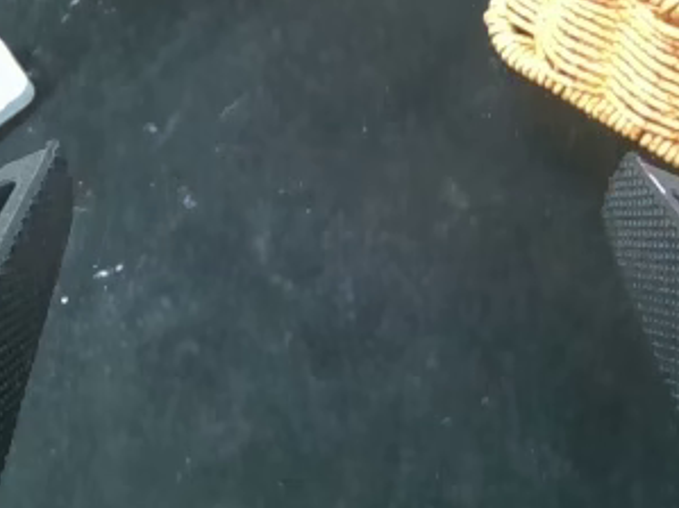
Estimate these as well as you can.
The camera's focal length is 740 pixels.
Depth of point <512, 286> minus depth of point <639, 212>?
Answer: 4.3in
In three-dimensional space, how far apart are point <639, 212> and point <185, 459>?
Answer: 6.2in
Estimate depth: point <357, 187>.
Answer: 9.6in
Estimate the distance between the camera and point <225, 62>.
Answer: 10.7in
How far does the camera sit from point <239, 148>?
Answer: 10.1in
So how far away from us is point <632, 472> in this picture?
Answer: 7.9in
